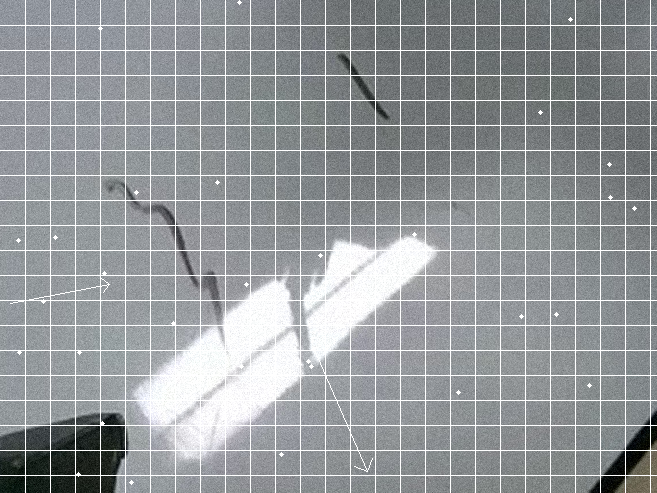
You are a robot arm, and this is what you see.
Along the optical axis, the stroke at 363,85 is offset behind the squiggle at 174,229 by 3.1 centimetres.
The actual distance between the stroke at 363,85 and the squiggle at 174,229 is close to 6.4 centimetres.
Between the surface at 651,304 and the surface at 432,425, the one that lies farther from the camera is the surface at 651,304.
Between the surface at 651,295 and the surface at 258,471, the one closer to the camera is the surface at 258,471.
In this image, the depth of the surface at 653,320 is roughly 22.3 centimetres.
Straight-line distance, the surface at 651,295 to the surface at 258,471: 11.1 centimetres.
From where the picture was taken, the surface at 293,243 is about 20.8 centimetres away.
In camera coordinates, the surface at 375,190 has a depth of 22.0 centimetres.
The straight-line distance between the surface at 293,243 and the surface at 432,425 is 5.2 centimetres.
